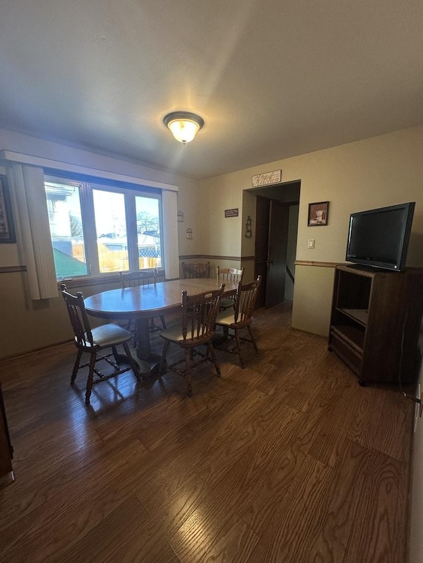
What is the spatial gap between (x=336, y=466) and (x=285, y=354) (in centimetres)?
128

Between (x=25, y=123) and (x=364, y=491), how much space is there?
376 cm

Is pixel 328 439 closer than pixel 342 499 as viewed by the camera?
No

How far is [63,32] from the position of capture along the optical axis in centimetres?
121

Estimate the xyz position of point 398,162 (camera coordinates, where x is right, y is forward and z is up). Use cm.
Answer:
(187, 226, 120)

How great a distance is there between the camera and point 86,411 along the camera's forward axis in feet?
5.52

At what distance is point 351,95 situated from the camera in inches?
67.6

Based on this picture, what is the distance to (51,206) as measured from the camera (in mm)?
2641

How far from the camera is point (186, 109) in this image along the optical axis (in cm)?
194

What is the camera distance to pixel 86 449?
1376 millimetres

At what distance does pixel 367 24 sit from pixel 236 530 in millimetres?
2517

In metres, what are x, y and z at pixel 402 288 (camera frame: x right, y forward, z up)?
(1.54, 1.82, -0.05)

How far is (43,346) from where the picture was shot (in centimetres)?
262

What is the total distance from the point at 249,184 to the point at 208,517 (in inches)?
144

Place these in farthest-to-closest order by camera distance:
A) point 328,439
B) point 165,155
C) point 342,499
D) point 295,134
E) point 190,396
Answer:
point 165,155 > point 295,134 > point 190,396 > point 328,439 > point 342,499

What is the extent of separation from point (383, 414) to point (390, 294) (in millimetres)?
913

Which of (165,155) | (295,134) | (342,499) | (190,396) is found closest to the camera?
(342,499)

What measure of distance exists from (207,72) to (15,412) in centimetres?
275

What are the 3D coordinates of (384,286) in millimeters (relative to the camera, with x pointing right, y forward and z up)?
(1405, 1830, -43)

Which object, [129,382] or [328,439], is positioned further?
[129,382]

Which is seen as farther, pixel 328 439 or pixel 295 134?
pixel 295 134

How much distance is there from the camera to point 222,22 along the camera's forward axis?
45.4 inches

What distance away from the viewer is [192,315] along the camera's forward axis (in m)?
1.88
